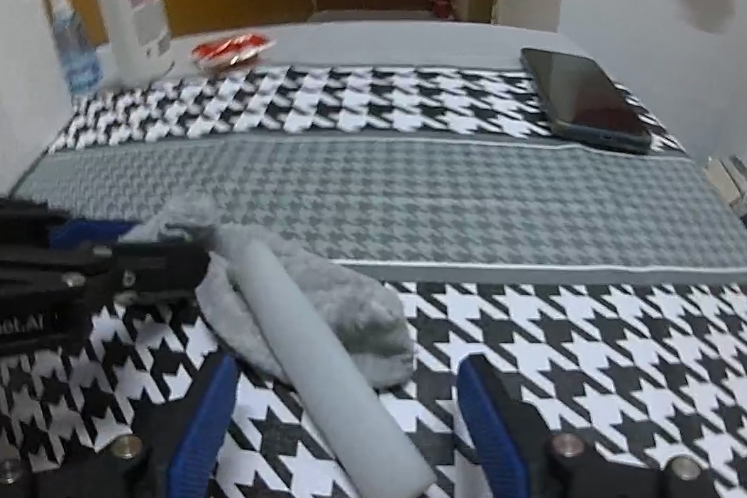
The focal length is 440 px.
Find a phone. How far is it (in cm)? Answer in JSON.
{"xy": [587, 108], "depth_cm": 25.9}
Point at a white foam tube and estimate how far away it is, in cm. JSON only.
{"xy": [389, 473], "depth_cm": 10.8}
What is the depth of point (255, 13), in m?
2.12
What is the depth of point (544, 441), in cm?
7.8
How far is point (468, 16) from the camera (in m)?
2.43
